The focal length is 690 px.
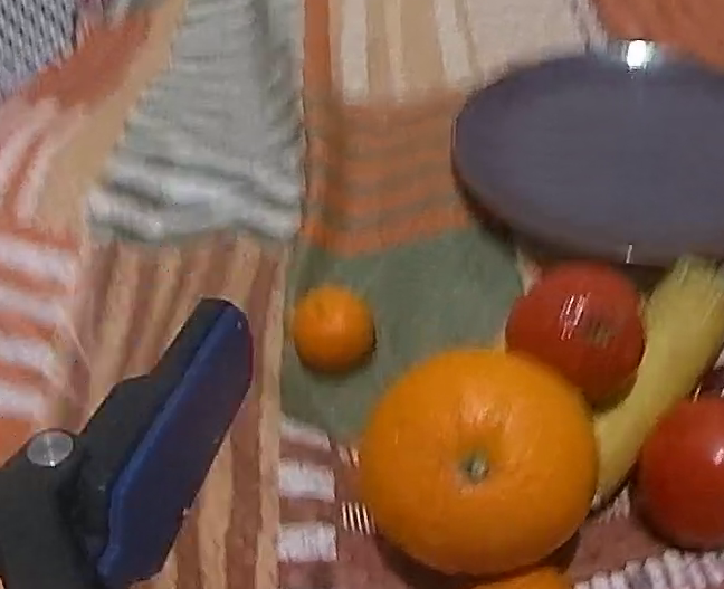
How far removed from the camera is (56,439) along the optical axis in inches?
3.32

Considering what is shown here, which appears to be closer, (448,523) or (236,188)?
(448,523)

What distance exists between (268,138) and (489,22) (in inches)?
6.93

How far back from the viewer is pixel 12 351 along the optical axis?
0.29 metres

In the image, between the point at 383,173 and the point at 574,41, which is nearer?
the point at 383,173

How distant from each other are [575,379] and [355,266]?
0.14m

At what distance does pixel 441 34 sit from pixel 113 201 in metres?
0.24

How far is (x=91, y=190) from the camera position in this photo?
342 millimetres

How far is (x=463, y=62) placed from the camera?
418mm

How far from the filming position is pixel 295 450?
0.25 meters

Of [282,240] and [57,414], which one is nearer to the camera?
[57,414]

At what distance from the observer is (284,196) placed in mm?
352

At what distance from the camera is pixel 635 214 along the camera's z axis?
1.008 feet

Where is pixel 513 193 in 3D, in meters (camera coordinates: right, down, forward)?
(0.073, -0.048, 0.323)

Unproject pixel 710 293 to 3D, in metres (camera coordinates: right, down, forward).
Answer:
(0.132, 0.004, 0.242)

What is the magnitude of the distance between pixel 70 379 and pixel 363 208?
17.0cm

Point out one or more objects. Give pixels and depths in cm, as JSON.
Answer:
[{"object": "empty purple plate", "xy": [631, 172], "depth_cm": 33.1}, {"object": "yellow banana", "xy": [666, 349], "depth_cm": 23.2}]

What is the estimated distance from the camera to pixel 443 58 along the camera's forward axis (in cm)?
42.2
